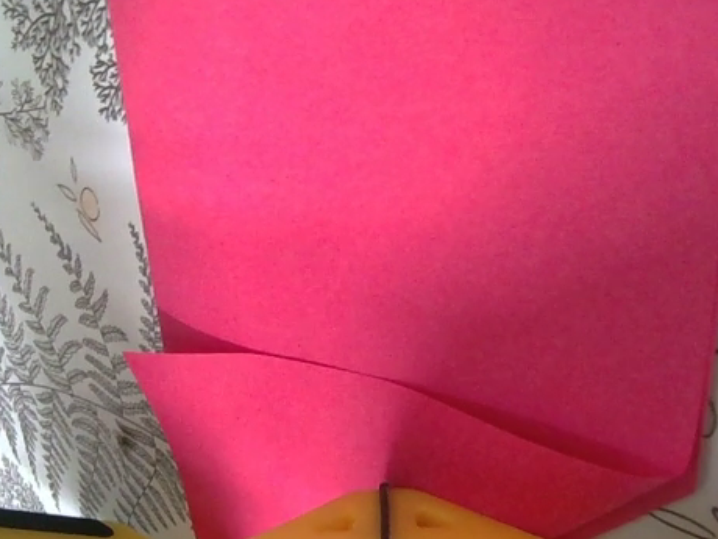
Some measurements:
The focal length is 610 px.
> is the spot at (656, 144) nearer to camera compared to the sheet at (342, 427)
(Y/N)
Y
> Need the closer of the spot at (397, 511) and the spot at (178, 496) to the camera. Use a full sentence.
Of the spot at (397, 511) and the spot at (178, 496), the shallower in depth is the spot at (397, 511).
> What distance separates the spot at (286, 185) from the camera? Use a full sentence.
Measured from the camera, the spot at (286, 185) is 9.0 centimeters away.
> If you measured from the camera, would the spot at (55, 361) or the spot at (206, 8) be closer? Use a full sentence.
Looking at the spot at (55, 361) and the spot at (206, 8), what sits nearer the lens is the spot at (206, 8).
> What depth does the camera see the spot at (497, 77) at? Use a full sentence.
The range from the camera to the spot at (497, 77) is 6.6 centimeters.
> Please determine how far apart the sheet at (342, 427) and the spot at (497, 77) are. Use a full sentence.
The sheet at (342, 427) and the spot at (497, 77) are 5.6 centimeters apart.
